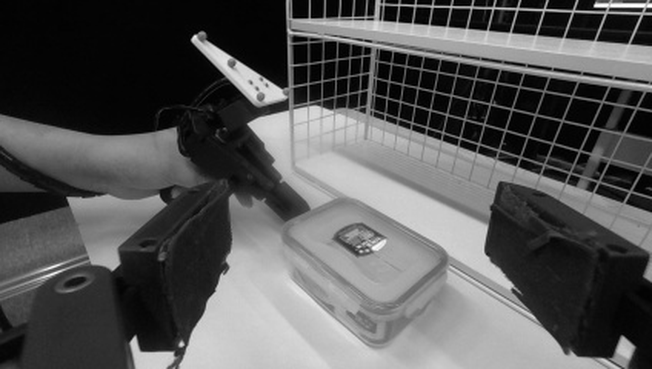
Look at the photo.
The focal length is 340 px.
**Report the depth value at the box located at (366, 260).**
~26 centimeters

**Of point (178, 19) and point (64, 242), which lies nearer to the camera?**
point (178, 19)

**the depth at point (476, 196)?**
~41 centimeters

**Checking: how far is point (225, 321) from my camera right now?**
~26 centimeters

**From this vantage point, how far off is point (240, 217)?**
~39 centimeters

